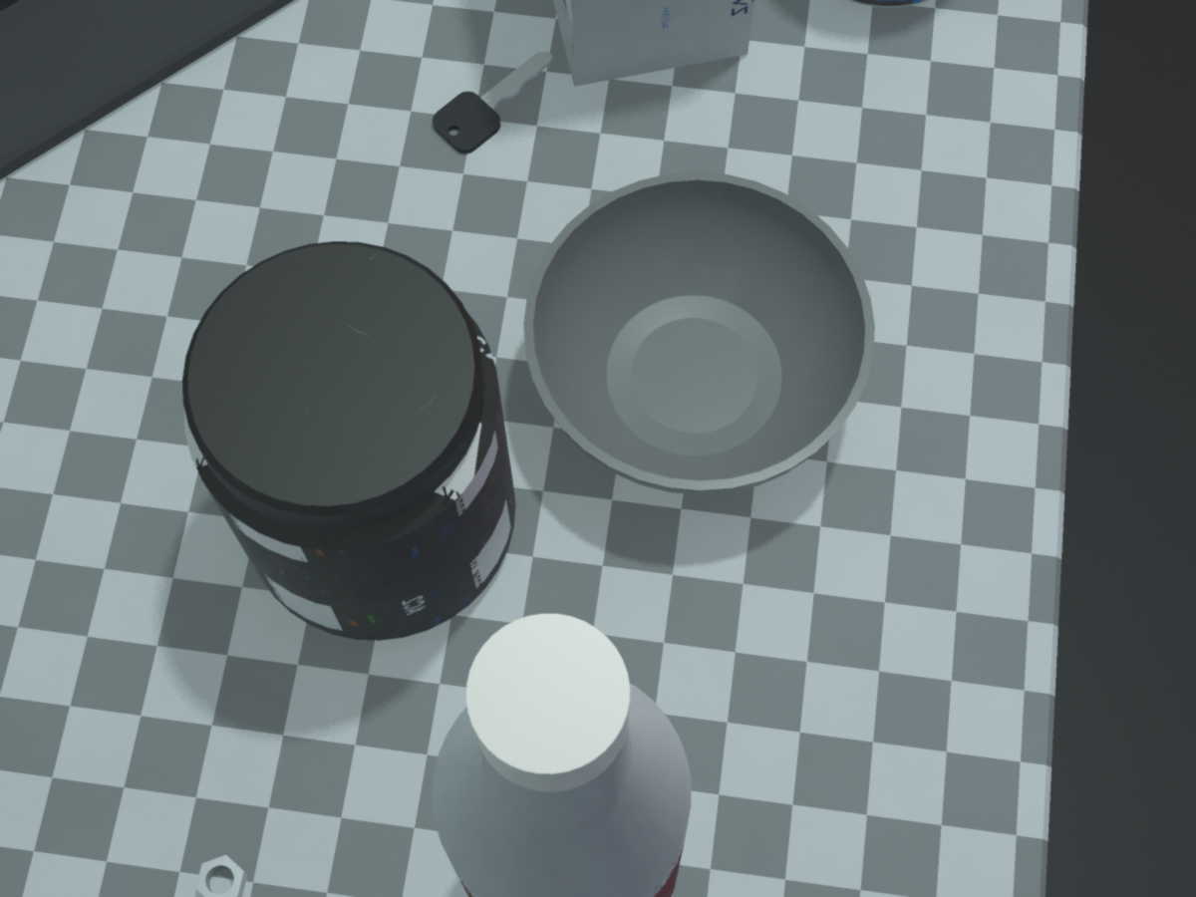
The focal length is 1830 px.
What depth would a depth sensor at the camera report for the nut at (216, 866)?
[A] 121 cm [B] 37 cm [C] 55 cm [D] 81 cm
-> [C]
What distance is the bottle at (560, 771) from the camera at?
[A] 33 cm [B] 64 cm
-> [A]
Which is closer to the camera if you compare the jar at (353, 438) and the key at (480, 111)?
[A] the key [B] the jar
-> [B]
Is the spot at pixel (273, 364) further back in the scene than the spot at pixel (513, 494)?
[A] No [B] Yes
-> [A]
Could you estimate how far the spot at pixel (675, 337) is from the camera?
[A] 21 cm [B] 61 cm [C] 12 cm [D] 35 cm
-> [B]
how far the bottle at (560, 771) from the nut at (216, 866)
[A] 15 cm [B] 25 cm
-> [B]
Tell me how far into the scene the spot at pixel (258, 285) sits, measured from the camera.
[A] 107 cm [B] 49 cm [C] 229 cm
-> [B]
